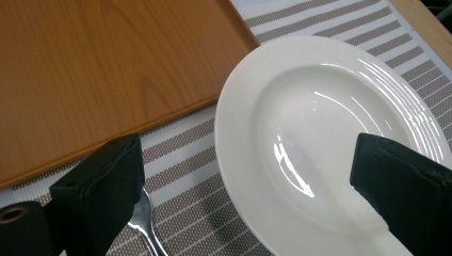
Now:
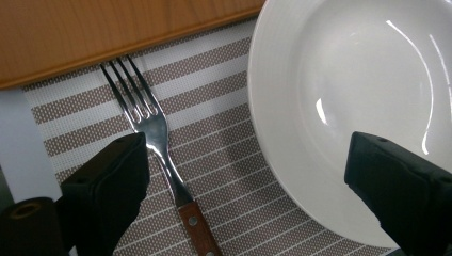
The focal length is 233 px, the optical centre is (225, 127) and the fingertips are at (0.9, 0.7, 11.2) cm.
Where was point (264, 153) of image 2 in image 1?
[240, 213]
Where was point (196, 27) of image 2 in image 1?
[170, 115]
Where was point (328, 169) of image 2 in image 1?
[303, 220]
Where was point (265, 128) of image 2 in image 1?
[238, 190]
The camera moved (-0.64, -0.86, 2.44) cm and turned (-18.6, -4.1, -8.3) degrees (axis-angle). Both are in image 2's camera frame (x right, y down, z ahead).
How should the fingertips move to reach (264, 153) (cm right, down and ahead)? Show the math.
Match in image 1: (240, 213)
Lens distortion: small
With the camera's turn undone = (240, 213) rotated by (18.6, 4.1, 8.3) degrees = (249, 137)
Shift in y = 137 - 153 = -16 px
Pixels from centre = 137 - 127 = 10 px
Depth = (focal length * move down - pixels from centre * move ahead) / shift = (233 * (-0.86) - 10 * 2.44) / (-16) = (-200.38 - 24.4) / (-16) = -224.78 / (-16) = 14.0 cm
Right of the camera = (x - centre x) * depth / focal length = (264 - 225) * 14.0 / 233 = 2.3 cm
Down from the camera = (y - centre y) * depth / focal length = (153 - 127) * 14.0 / 233 = 1.6 cm
Offset = (right, down, depth) - fingertips = (2.3, 1.6, 14.0) - (0.9, 0.7, 11.2) = (1.4, 0.9, 2.8) cm
Would closing now pinch that exact spot? no
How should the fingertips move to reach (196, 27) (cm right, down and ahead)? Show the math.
Match in image 1: (170, 115)
Lens distortion: small
With the camera's turn undone = (170, 115) rotated by (18.6, 4.1, 8.3) degrees = (192, 29)
Shift in x = 192 - 196 = -4 px, too small to triangulate
Estimated depth ≈ 16.2 cm
Right of the camera = (x - centre x) * depth / focal length = (196 - 225) * 16.2 / 233 = -2.0 cm
Down from the camera = (y - centre y) * depth / focal length = (27 - 127) * 16.2 / 233 = -7.0 cm
Offset = (right, down, depth) - fingertips = (-2.0, -7.0, 16.2) - (0.9, 0.7, 11.2) = (-2.9, -7.7, 5.0) cm
Would closing now pinch that exact spot? no
